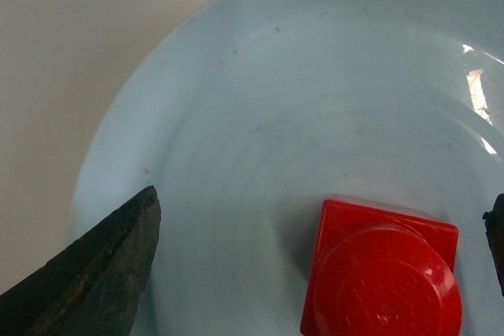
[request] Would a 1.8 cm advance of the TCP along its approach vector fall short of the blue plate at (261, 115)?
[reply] Yes
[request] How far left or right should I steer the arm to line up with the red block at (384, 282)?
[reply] 1.1 cm to the right
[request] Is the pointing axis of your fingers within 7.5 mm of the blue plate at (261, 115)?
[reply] No
